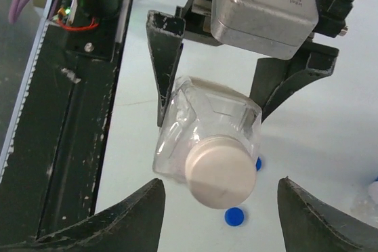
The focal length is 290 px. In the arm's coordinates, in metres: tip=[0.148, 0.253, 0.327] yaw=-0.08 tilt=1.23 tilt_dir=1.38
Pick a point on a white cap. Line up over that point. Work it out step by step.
White cap: pixel (221, 179)
Where the gripper would land: (212, 190)
Offset right in the image: about 0.005 m
Offset up in the image: about 0.005 m
Image right, in the arm's axes = (cos(yaw), sin(yaw)) = (cos(-0.08), sin(-0.08)) = (0.997, -0.080)
Image up, in the arm's axes = (-sin(yaw), cos(yaw)) = (0.080, 0.997)
Move = offset right * image right + offset up * image up = 0.005 * (0.997, -0.080) + 0.005 * (0.080, 0.997) = (0.005, 0.005) m
Goal = tip + move = (0.148, 0.253) + (0.005, 0.005) = (0.153, 0.258) m
Distance to move = sqrt(0.005^2 + 0.005^2) = 0.007 m
Lined up before moving (within 0.02 m)? 0.007 < 0.02, so yes
